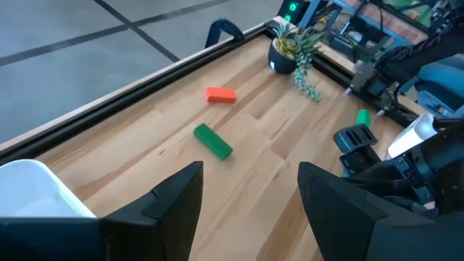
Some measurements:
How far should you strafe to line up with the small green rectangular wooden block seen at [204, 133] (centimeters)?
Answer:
For the small green rectangular wooden block seen at [204, 133]: 6.4 cm to the left.
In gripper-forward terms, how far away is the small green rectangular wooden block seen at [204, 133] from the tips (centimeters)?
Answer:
Something like 29.6 cm.
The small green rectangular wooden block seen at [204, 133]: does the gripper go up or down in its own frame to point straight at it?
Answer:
For pointing at the small green rectangular wooden block seen at [204, 133], the required vertical shift in the gripper frame is down.
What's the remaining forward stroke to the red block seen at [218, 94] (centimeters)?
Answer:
About 39.0 cm, forward only.
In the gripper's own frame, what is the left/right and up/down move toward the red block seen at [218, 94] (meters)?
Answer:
The sideways and vertical offset from the gripper's axis to the red block seen at [218, 94] is 0.043 m to the left and 0.037 m down.
